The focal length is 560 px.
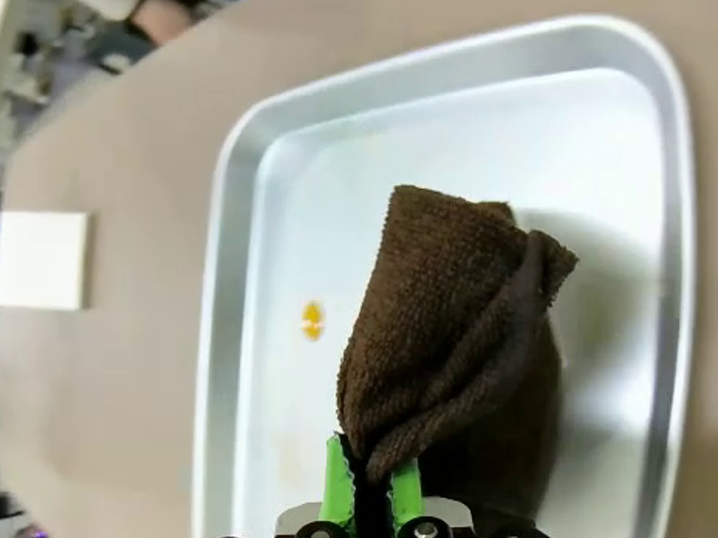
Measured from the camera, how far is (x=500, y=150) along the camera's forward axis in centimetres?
27.3

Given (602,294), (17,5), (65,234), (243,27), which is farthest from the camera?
(17,5)

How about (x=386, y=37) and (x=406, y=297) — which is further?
(x=386, y=37)

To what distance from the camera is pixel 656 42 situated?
20.4 cm

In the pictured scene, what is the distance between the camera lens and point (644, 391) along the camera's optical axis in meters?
0.214

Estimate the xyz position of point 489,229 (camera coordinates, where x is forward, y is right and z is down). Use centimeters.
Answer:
(12.7, 3.0, -0.9)

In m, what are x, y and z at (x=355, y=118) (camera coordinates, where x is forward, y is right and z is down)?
(0.339, -0.002, -0.092)

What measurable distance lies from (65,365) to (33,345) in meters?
0.143

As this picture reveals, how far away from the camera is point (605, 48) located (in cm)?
23.0

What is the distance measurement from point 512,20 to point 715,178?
135 millimetres

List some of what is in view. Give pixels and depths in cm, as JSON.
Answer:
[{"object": "cloth", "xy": [452, 323], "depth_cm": 12.6}, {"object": "tray", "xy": [243, 385], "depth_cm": 37.7}]

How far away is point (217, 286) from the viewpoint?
37.4 cm

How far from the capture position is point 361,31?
0.344m

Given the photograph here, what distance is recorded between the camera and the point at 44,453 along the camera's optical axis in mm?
656

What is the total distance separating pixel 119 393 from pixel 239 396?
202mm

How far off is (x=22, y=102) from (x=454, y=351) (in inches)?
169.75

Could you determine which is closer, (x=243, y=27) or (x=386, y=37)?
(x=386, y=37)

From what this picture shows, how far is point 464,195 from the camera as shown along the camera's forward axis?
0.284 m
